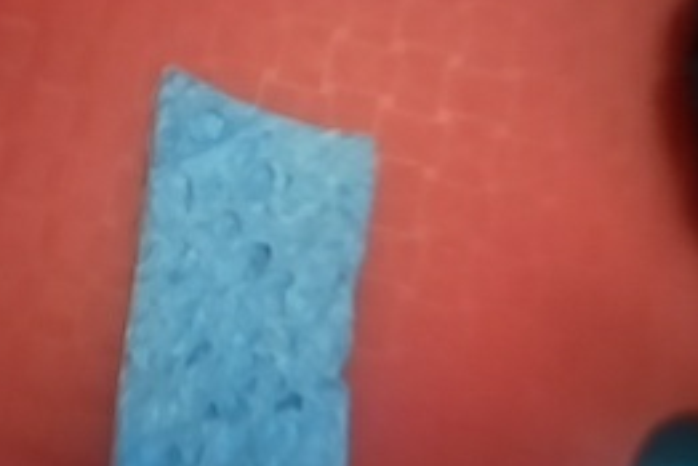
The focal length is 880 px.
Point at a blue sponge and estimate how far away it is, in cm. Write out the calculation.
Position in the image: (230, 403)
Edges: (119, 386), (347, 409)
Size in the image = √((347 − 119)² + (409 − 386)²) = 229 px
Actual size ≈ 2.7 cm
Depth = focal length × actual size ÷ size in the image = 880 × 2.7 ÷ 229 = 10.4 cm
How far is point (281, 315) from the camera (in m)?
0.103
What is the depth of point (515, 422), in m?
0.117
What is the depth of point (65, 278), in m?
0.118
